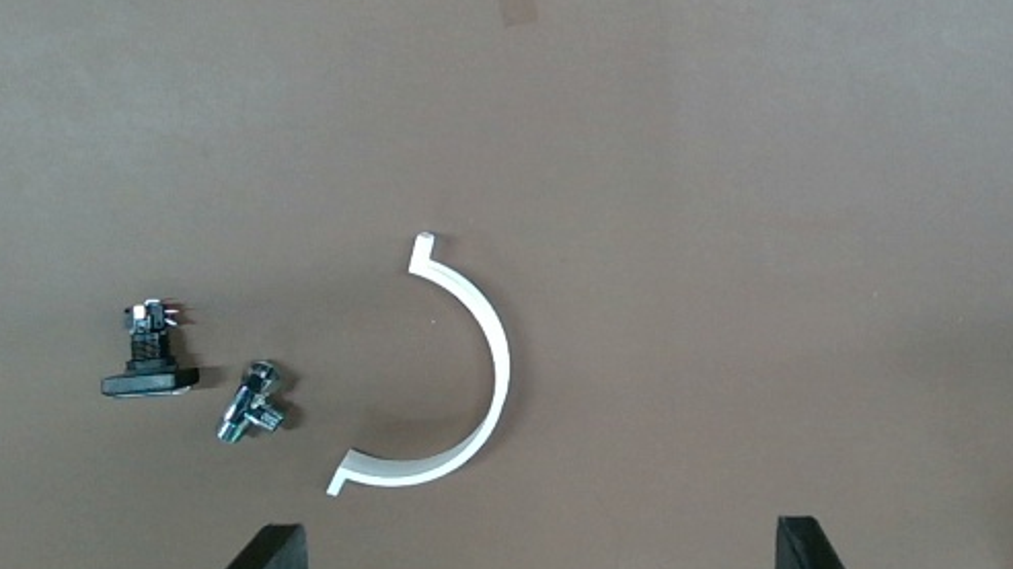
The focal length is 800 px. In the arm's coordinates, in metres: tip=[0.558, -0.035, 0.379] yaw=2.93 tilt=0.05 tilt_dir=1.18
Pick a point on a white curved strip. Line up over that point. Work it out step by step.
White curved strip: at (358, 467)
Going straight down, the gripper lands at: (586, 250)
Gap right in the image ≈ -0.164 m
Gap up in the image ≈ -0.148 m
Image right, in the arm's axes = (cos(yaw), sin(yaw)) = (cos(2.93), sin(2.93)) = (-0.978, 0.210)
Image up, in the arm's axes = (-sin(yaw), cos(yaw)) = (-0.210, -0.978)
Move = gap right · image right + gap up · image up = -0.164 · (-0.978, 0.210) + (-0.148) · (-0.210, -0.978) = (0.191, 0.110) m
New position = tip + move = (0.558, -0.035) + (0.191, 0.110) = (0.749, 0.075) m
Distance to move = √(0.191² + 0.110²) = 0.220 m
Lined up already (within 0.02 m)? 0.220 ≥ 0.02, so no
